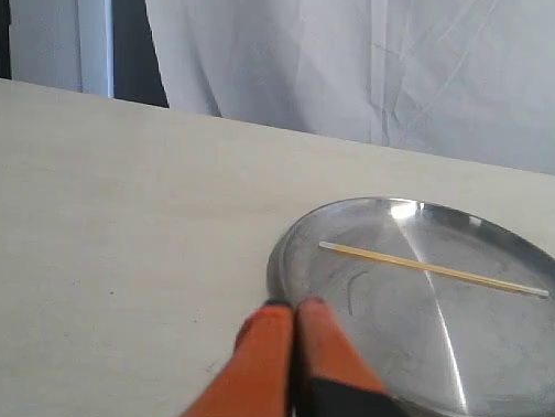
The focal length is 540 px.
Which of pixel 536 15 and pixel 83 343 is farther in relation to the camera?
pixel 536 15

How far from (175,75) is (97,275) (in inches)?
17.95

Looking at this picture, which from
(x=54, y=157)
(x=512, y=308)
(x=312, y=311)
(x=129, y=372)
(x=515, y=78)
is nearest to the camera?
(x=312, y=311)

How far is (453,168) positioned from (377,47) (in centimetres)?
19.5

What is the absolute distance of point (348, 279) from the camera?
1.433ft

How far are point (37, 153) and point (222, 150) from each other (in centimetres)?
18.8

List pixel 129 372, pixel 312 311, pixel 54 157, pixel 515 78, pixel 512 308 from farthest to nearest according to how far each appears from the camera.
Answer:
1. pixel 515 78
2. pixel 54 157
3. pixel 512 308
4. pixel 129 372
5. pixel 312 311

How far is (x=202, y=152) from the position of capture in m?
0.600

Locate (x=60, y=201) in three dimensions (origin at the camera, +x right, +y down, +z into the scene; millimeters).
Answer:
(-190, -6, 482)

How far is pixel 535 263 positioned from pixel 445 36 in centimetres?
35.5

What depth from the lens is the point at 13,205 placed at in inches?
18.45

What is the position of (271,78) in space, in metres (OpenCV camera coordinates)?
(-0.009, -0.186, 0.775)

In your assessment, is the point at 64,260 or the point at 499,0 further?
the point at 499,0

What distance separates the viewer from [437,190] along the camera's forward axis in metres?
0.608

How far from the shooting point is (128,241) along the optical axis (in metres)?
0.449

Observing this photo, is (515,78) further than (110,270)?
Yes

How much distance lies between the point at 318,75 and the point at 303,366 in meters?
0.699

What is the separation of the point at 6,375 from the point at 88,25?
0.828 metres

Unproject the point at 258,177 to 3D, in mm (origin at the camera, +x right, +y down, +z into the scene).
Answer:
(-20, -33, 572)

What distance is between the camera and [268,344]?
94 mm

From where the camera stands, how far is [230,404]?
76 mm

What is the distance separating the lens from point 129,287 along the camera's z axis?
1.318 feet

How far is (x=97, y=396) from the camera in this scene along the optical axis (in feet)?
1.049
